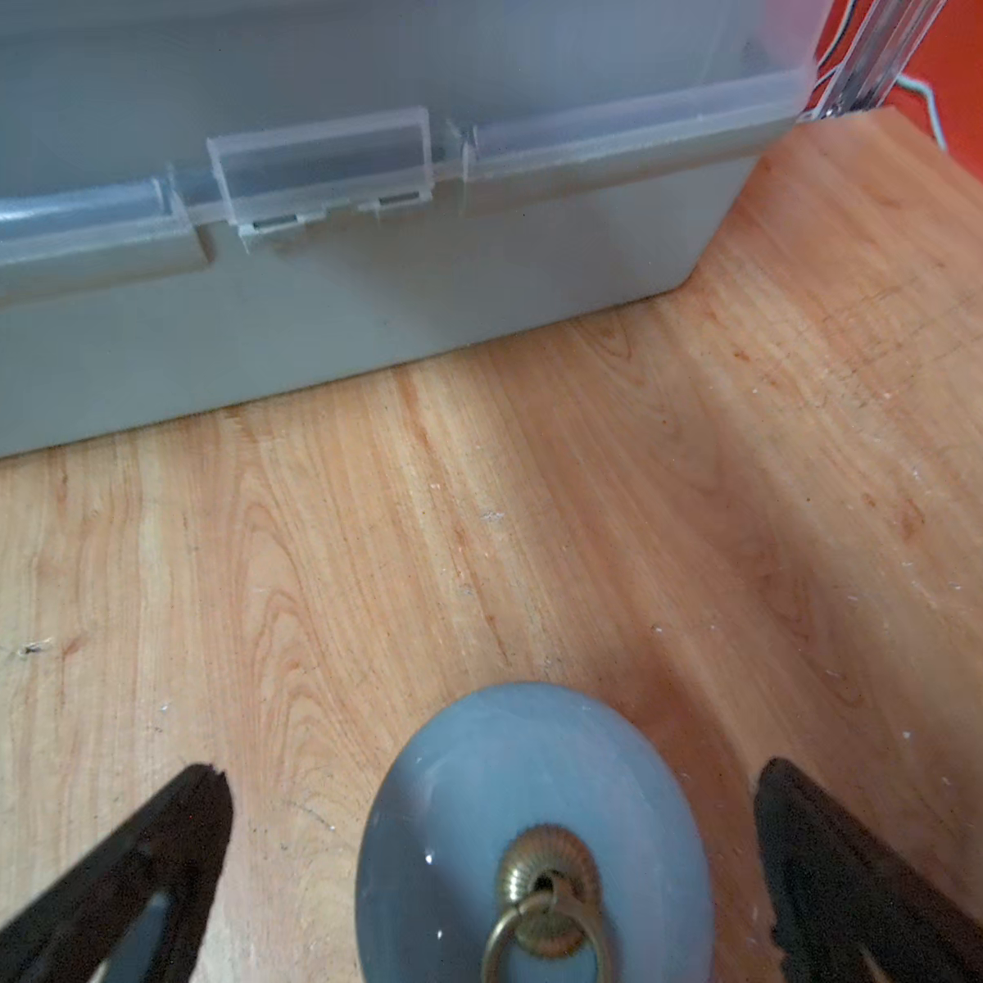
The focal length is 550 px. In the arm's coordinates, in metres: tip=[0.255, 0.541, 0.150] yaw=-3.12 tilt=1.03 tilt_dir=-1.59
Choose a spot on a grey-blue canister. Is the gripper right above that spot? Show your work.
Grey-blue canister: pixel (534, 835)
Going straight down, the gripper lands at: (482, 804)
Error right in the picture ≈ 0.010 m
Error up in the picture ≈ -0.005 m
Picture right, in the arm's axes = (cos(yaw), sin(yaw)) = (cos(-3.12), sin(-3.12)) = (-1.000, -0.022)
Picture up, in the arm's axes = (-sin(yaw), cos(yaw)) = (0.022, -1.000)
Move = error right × picture right + error up × picture up = 0.010 × (-1.000, -0.022) + (-0.005) × (0.022, -1.000) = (-0.010, 0.005) m
New position = tip + move = (0.255, 0.541) + (-0.010, 0.005) = (0.245, 0.546) m
Length of the move = √((-0.010)² + 0.005²) = 0.011 m
Lined up (within 0.02 m)? 0.011 < 0.02, so yes
